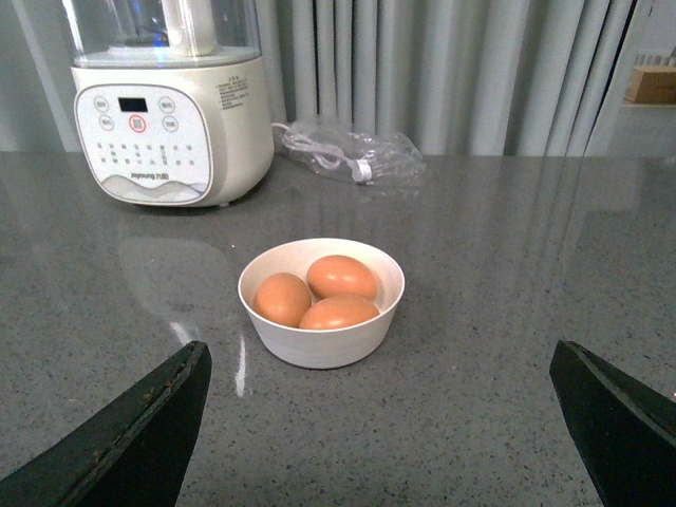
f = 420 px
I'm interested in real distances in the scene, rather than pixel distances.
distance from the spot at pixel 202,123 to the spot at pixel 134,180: 10.8cm
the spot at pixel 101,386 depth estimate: 27.5cm
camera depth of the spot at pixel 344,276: 32.1cm
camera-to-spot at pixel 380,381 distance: 27.7cm
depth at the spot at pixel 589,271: 39.2cm
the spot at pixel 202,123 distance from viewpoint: 43.3cm
